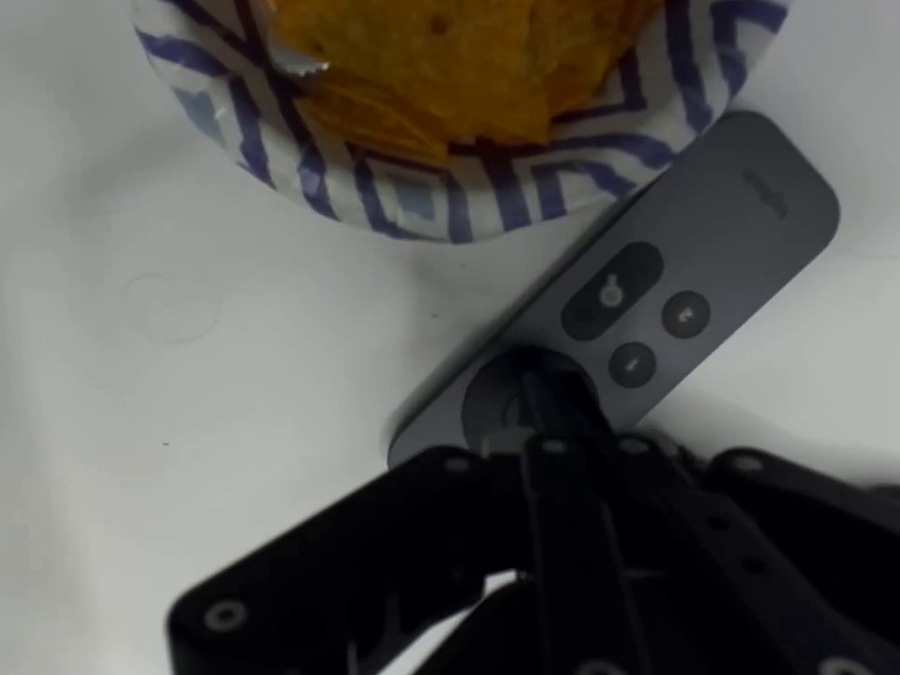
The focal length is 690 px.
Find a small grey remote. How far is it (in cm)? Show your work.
Location: (729, 223)
Endpoints: (560, 270), (671, 389)
Size in the image = √((671 - 560)² + (389 - 270)²) = 163 px
Real size ≈ 4.7 cm
Depth = focal length × real size / size in the image = 690 × 4.7 / 163 = 19.9 cm
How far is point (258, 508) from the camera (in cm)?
20.7
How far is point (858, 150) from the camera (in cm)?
18.5
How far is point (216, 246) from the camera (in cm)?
19.0
